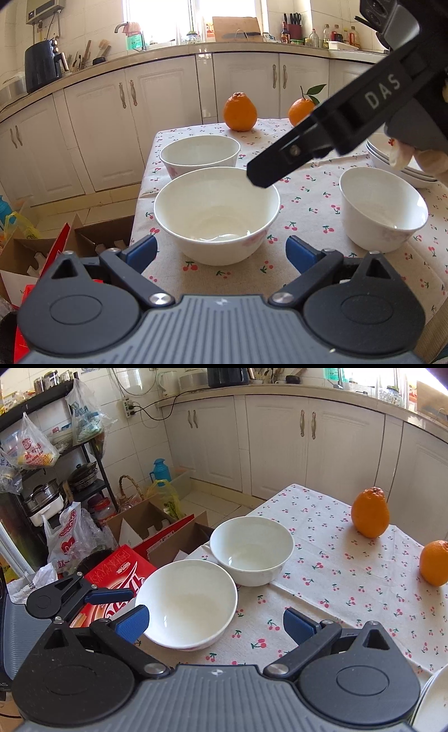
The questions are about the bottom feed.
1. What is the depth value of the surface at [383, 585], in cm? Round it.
25 cm
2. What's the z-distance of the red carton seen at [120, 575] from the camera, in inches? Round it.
21 in
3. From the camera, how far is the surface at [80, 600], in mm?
181 mm
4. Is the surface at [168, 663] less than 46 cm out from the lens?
yes
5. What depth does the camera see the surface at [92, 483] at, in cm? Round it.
116 cm
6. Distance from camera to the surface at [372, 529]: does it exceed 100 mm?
yes
